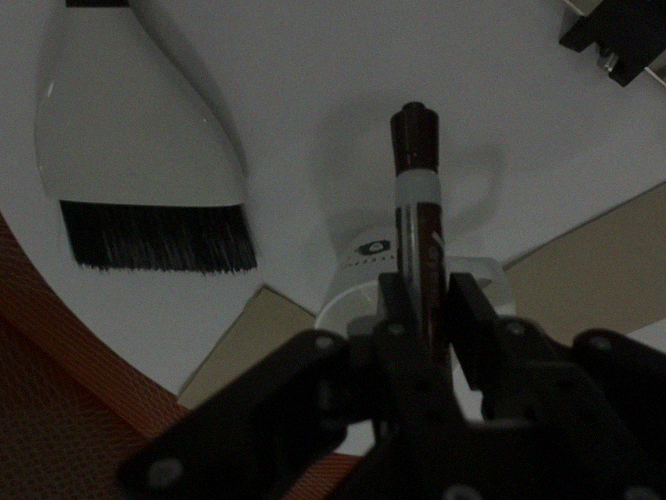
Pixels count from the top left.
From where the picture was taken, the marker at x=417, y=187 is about 17.2 cm away.
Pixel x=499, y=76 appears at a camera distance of 30.8 cm.
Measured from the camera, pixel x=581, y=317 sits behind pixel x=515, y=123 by 7.2 cm.
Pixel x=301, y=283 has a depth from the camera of 40.5 cm.
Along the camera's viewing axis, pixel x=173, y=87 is 31.5 cm out.
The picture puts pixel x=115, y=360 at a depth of 86.7 cm.
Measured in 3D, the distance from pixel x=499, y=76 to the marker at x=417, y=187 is 17.6 cm.
